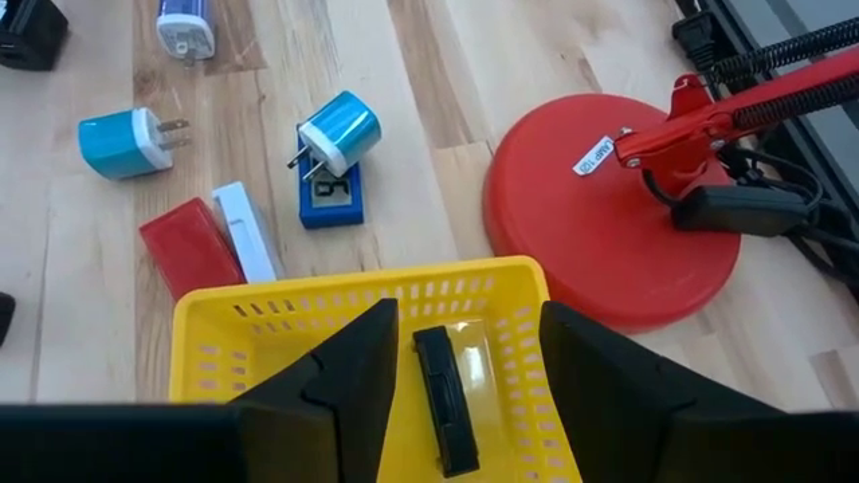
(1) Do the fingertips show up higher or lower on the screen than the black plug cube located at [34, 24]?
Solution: Lower.
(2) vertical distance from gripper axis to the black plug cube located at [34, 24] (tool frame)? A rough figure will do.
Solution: Up: 9 centimeters.
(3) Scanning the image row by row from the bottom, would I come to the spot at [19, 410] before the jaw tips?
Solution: Yes.
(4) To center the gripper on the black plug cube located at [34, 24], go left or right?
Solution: Left.
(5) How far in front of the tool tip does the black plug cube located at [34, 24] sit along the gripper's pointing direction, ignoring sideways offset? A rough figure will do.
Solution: Around 19 centimeters.
